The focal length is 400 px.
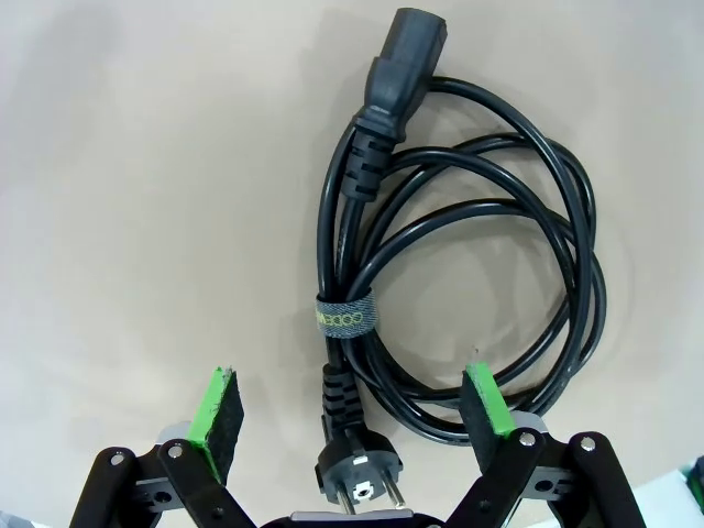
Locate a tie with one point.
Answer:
(343, 315)

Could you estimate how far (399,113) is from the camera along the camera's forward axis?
0.11 m

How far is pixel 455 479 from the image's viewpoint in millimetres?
189

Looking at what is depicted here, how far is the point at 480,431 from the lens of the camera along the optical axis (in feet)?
0.38

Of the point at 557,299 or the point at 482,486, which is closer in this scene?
the point at 482,486

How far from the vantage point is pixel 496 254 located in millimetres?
154

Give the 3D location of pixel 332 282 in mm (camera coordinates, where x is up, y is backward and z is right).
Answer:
(-3, -141, -6)

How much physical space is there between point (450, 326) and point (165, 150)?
134 millimetres

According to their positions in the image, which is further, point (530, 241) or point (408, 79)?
point (530, 241)

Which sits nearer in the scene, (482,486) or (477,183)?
(482,486)

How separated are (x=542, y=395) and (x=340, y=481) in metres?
0.09

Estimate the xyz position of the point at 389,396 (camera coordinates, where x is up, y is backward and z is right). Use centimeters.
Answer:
(-4.9, -15.4, 1.6)

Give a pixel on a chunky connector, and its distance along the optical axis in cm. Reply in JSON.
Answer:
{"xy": [402, 56], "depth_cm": 10.5}

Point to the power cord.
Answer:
[556, 220]

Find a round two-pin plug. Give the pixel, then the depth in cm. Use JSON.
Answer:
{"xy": [354, 468], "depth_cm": 14.2}

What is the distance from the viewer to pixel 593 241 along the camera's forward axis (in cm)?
15.0

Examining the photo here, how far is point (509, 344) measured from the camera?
0.545ft

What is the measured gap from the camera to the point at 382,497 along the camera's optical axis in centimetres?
19.0

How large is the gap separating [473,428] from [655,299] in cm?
13.2

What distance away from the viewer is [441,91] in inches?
5.13

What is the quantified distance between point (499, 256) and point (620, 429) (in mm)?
149
